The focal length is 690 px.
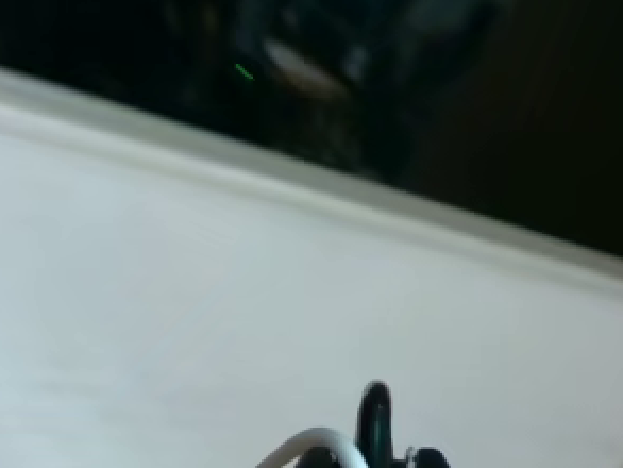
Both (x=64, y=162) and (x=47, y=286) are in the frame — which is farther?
(x=47, y=286)

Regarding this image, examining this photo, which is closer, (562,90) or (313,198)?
(313,198)

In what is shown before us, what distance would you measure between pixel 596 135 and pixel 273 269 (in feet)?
1.28

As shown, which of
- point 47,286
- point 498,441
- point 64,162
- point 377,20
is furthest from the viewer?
point 498,441

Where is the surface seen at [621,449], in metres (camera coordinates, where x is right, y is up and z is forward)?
(0.463, -0.322, 0.984)

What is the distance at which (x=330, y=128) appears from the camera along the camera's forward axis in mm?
627

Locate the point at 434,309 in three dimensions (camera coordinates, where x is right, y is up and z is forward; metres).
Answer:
(0.129, -0.078, 0.707)

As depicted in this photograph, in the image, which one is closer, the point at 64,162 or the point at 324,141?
the point at 64,162

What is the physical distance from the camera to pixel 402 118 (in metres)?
0.65

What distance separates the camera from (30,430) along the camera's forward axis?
61.3 centimetres

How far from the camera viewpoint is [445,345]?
0.74 meters

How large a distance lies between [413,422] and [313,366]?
17.3 cm

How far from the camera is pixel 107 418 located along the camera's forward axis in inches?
24.92

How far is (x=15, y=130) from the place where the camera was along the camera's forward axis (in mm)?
486

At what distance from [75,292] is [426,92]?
1.150 feet

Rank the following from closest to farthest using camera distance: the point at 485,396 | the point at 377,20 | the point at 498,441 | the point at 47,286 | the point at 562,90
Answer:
the point at 47,286 < the point at 377,20 < the point at 562,90 < the point at 485,396 < the point at 498,441

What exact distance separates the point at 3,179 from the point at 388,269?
335 mm

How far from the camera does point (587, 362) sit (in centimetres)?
84.8

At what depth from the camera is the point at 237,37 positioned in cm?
56.4

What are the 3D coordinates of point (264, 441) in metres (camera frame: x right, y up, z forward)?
(-0.047, -0.214, 0.717)

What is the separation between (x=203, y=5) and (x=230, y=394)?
1.157ft

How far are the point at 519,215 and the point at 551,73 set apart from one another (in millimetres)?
160

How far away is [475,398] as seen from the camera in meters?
0.80
